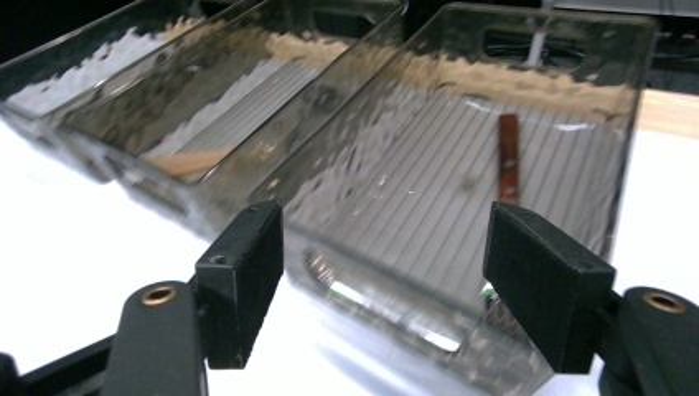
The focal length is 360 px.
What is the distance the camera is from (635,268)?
8.21 inches

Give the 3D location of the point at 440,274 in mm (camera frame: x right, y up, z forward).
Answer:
(57, -48, 223)

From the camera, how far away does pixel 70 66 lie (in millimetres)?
404

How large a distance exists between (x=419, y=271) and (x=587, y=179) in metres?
0.14

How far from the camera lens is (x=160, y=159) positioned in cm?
31.4

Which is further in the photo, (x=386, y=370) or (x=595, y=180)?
(x=595, y=180)

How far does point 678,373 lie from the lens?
0.05 metres

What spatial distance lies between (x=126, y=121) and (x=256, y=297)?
0.32 m

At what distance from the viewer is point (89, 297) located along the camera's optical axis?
9.82 inches

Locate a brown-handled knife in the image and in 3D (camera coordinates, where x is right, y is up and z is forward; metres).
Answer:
[508, 155], at (0.119, 0.031, 0.267)

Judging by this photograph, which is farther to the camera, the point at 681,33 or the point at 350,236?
the point at 681,33

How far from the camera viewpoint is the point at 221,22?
1.226 ft

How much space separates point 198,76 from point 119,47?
0.16 metres

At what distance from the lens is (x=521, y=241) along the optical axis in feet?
0.28

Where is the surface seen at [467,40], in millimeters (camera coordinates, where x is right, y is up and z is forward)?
(106, 141, 320)

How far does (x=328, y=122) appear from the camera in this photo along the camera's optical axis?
8.60 inches

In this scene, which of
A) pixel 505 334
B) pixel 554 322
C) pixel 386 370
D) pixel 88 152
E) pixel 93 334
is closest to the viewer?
pixel 554 322

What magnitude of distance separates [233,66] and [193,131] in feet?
0.30
